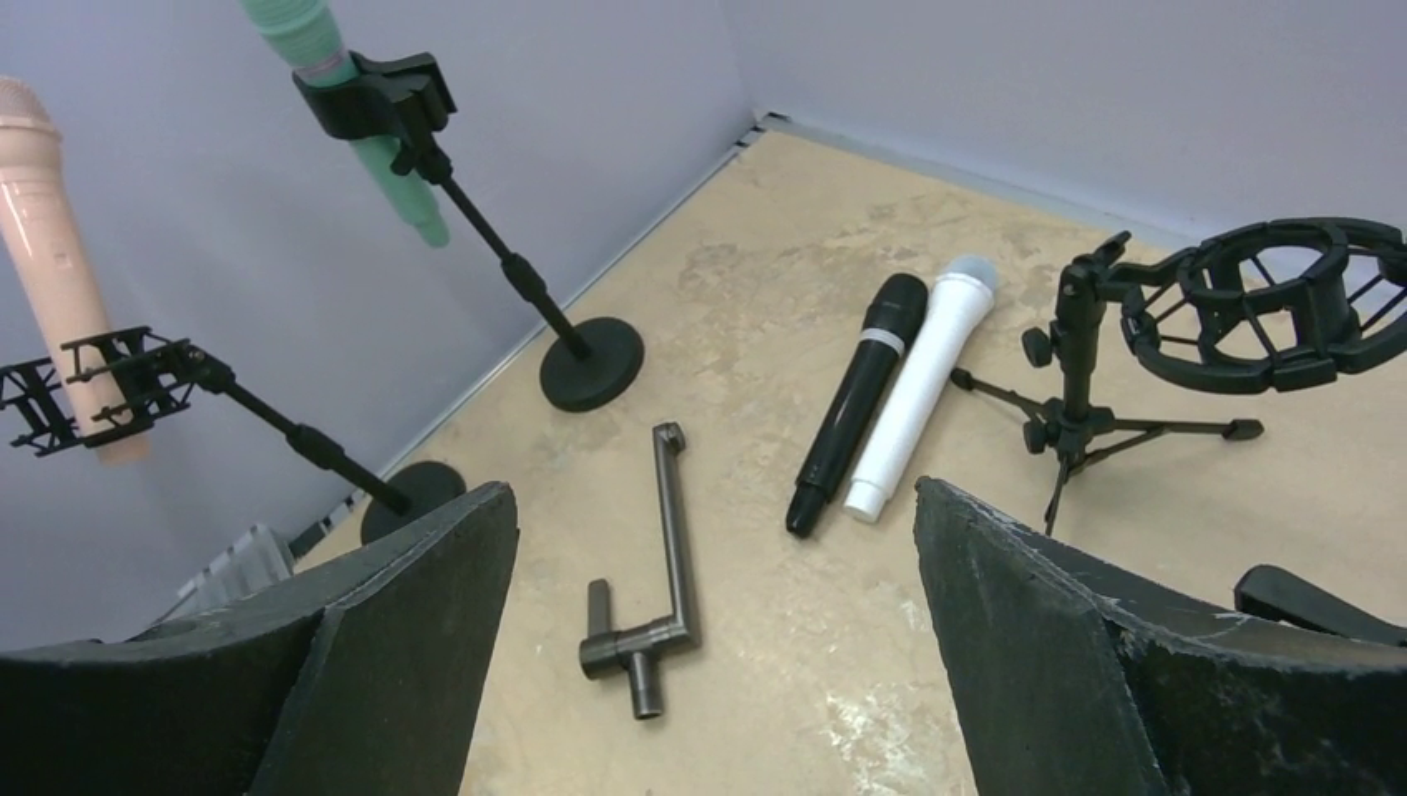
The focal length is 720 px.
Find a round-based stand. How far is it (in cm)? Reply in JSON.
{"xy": [583, 382], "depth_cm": 68.7}
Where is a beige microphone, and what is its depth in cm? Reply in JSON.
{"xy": [45, 252], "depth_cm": 41.8}
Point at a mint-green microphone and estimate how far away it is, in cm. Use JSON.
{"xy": [314, 50], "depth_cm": 44.4}
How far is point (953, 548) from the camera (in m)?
0.125
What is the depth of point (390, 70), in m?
0.467
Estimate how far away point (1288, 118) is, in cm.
46.4
